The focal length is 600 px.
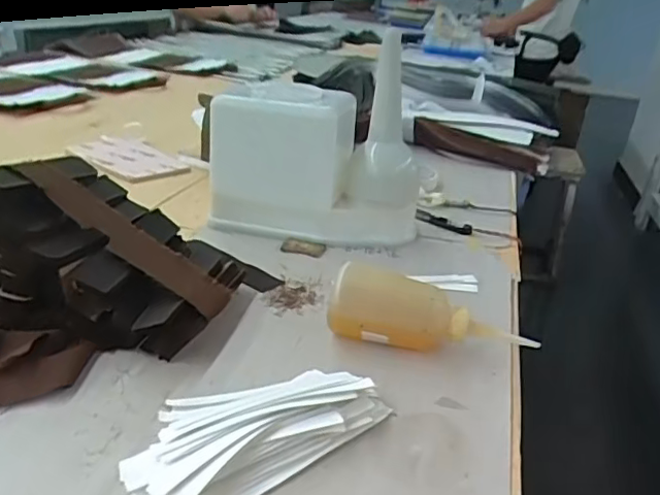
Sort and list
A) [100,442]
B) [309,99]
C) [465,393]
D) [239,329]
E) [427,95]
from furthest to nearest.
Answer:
[427,95] → [309,99] → [239,329] → [465,393] → [100,442]

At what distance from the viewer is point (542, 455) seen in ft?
5.83

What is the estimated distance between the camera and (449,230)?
2.547 ft

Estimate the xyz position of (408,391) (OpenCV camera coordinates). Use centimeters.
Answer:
(6.3, 11.5, 47.5)

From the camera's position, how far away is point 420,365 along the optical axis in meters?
0.51

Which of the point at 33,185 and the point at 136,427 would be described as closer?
the point at 136,427

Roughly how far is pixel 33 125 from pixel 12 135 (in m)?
0.08

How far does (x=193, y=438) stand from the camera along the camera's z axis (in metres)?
0.38

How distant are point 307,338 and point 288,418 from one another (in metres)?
0.13

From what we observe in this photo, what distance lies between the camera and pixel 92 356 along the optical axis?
18.47 inches

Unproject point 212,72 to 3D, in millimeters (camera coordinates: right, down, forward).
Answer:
(-299, -447, 1522)

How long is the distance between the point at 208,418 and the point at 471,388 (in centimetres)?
20.9

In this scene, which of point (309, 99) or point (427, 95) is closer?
point (309, 99)

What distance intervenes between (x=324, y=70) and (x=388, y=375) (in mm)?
1006

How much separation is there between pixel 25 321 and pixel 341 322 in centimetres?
26.4

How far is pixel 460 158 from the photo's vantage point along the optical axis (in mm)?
1078

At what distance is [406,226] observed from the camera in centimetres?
73.7

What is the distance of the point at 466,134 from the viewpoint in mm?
1103

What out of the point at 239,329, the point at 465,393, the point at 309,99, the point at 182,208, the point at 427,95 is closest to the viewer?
the point at 465,393

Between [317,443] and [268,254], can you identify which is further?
[268,254]

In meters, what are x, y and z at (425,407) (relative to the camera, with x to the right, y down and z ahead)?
(0.073, 0.122, 0.455)

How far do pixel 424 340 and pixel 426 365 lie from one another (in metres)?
0.02

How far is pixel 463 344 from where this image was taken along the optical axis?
1.673 feet
